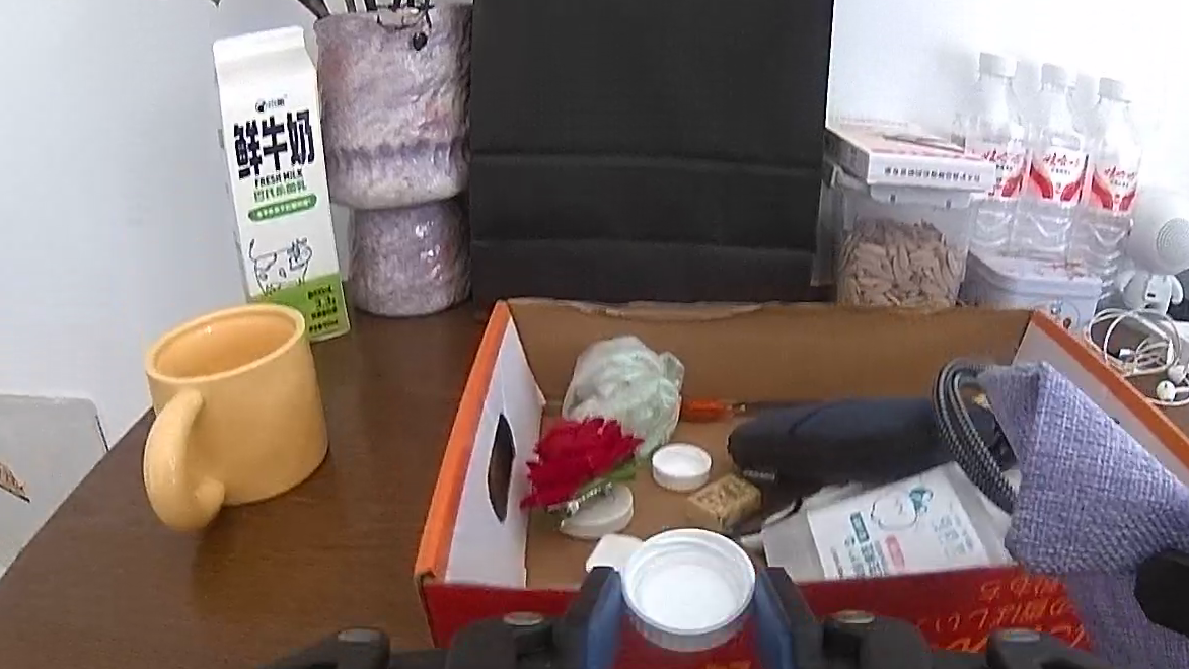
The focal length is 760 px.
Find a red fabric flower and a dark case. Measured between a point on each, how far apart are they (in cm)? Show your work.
Red fabric flower: at (579, 455), depth ≈ 32.8 cm
Dark case: at (841, 438), depth ≈ 30.4 cm
Gap across the image ≈ 11.0 cm
Depth gap = 32.8 − 30.4 = 2.4 cm
Distance = √(gap across the image² + depth gap²) = √(11.0² + 2.4²) = 11.3 cm
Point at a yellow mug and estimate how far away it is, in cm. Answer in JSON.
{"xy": [234, 412], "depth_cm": 32.3}
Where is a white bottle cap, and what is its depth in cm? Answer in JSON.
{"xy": [686, 587], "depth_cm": 14.4}
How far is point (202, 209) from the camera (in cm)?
61.8
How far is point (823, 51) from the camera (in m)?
0.47
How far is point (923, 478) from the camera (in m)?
0.28
